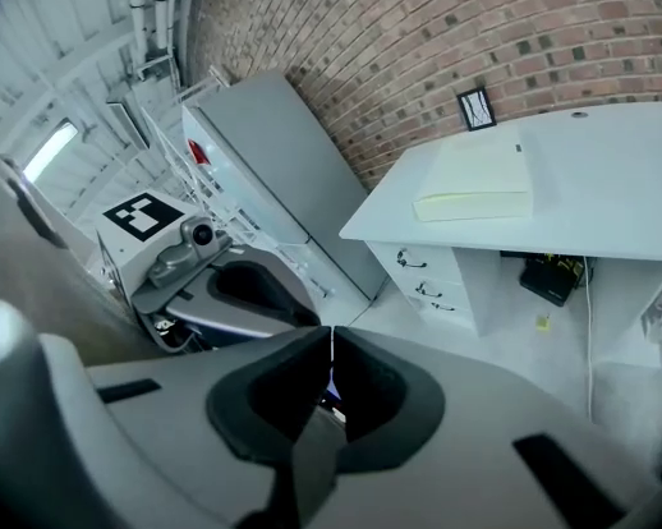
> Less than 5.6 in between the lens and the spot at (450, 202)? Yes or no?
No
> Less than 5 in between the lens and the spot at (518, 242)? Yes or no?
No
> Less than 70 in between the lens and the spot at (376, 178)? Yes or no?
Yes
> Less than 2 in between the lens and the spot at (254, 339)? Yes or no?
No
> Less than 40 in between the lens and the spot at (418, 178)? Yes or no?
Yes
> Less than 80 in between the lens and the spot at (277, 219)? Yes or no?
Yes
